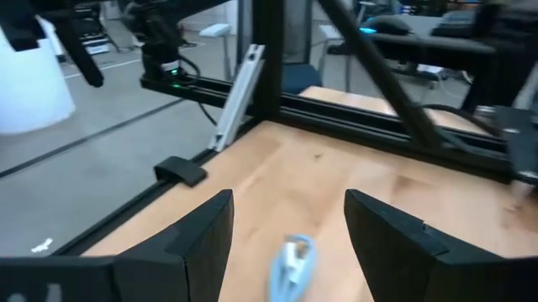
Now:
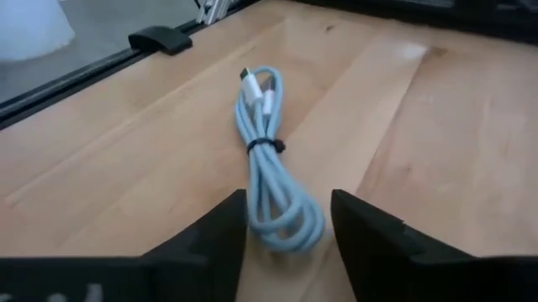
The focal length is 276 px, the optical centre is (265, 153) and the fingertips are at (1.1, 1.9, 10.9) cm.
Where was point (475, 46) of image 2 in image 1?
[432, 175]
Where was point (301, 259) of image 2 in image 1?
out of view
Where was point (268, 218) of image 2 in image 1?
out of view
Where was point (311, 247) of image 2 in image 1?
out of view
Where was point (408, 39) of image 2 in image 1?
[380, 167]
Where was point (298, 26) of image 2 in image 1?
[292, 154]
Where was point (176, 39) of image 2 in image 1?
[193, 172]
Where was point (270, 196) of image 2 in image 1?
out of view
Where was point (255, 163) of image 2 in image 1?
out of view
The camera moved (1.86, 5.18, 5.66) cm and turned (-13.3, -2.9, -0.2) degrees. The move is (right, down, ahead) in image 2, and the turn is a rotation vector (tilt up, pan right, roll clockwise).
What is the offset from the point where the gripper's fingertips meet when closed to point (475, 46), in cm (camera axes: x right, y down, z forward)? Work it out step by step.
Same point in image 1: (432, 175)
Lens distortion: small
Without the rotation = (432, 175) rotated by (13.3, 2.9, 0.2) degrees = (453, 111)
Parallax in y = 111 - 46 = 65 px
Pixels from centre = 111 - 153 = -42 px
Depth = (focal length · move down - pixels from centre · move ahead) / parallax = (276 · 5.18 - (-42) · 5.66) / 65 = (1429.68 - (-237.72)) / 65 = 1667.4 / 65 = 25.7 cm
Right of the camera ≈ 19.8 cm
Down from the camera ≈ -10.1 cm
From the fingertips = (right, down, depth) - fingertips = (19.8, -10.1, 25.7) - (1.1, 1.9, 10.9) = (18.7, -12.0, 14.8) cm
Between the fingers? no
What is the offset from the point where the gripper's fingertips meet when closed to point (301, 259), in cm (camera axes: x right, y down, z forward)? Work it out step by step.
Same point in image 1: out of view, so can't triangulate
Depth ≈ 10.9 cm
Right of the camera = (x - centre x) · depth / focal length = (301 - 265) · 10.9 / 276 = 1.4 cm
Down from the camera = (y - centre y) · depth / focal length = (259 - 153) · 10.9 / 276 = 4.2 cm
From the fingertips = (right, down, depth) - fingertips = (1.4, 4.2, 10.9) - (1.1, 1.9, 10.9) = (0.3, 2.3, 0.0) cm
Between the fingers? no
